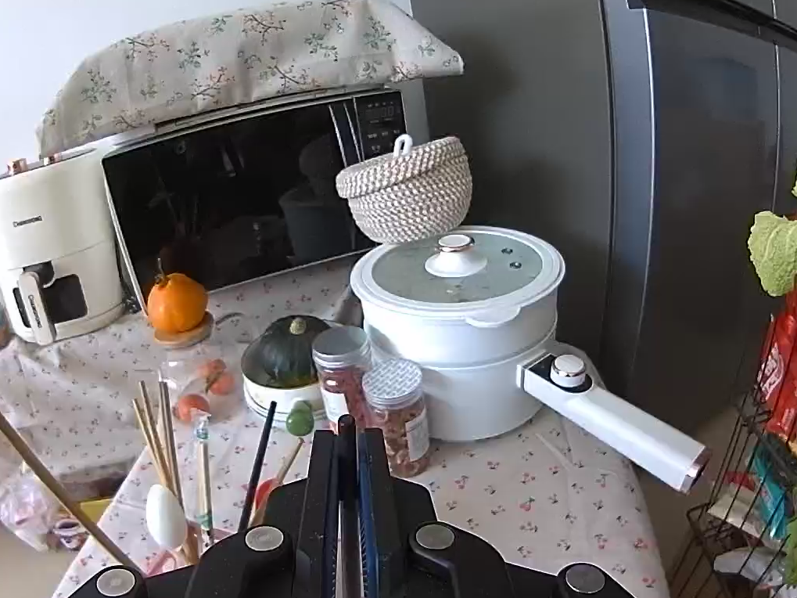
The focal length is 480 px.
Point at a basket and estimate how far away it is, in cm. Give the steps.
Location: (406, 195)
Edge pixels: (355, 223), (467, 159)
Apparent size = √((467 − 355)² + (223 − 159)²) = 129 px
True size ≈ 15.7 cm
Depth = focal length × true size ÷ apparent size = 480 × 15.7 ÷ 129 = 58.4 cm
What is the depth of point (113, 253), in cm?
73.8
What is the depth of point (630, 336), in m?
0.593
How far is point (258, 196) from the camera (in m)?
0.670
